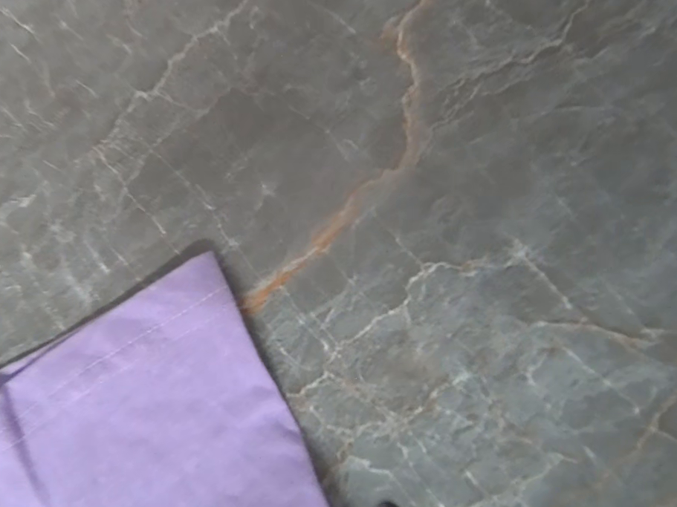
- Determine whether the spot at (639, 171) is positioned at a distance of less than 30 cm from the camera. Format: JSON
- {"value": true}
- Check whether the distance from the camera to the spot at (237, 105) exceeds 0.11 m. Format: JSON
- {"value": true}
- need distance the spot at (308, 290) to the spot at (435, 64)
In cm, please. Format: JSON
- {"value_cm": 8.1}
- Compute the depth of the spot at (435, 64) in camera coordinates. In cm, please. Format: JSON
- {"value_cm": 17.9}
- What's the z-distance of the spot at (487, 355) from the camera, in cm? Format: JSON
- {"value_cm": 17.2}
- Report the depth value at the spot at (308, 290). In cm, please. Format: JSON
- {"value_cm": 17.4}
